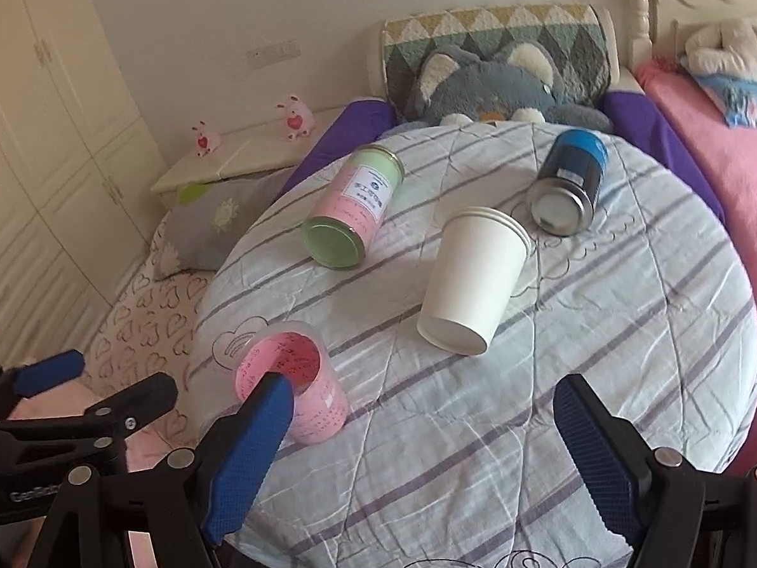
If this shot were printed on clear film and looked at from the back, would the pink cup at (289,350) appear on the left or right of the white paper cup at (483,250)?
=> Right
A person stands across from the camera looking straight at it. To that person, is the white paper cup at (483,250) on the right or left side of the pink cup at (289,350)?
=> Left
If the photo is cropped starting at the upper edge, would the pink cup at (289,350) be removed before the white paper cup at (483,250)?
=> No
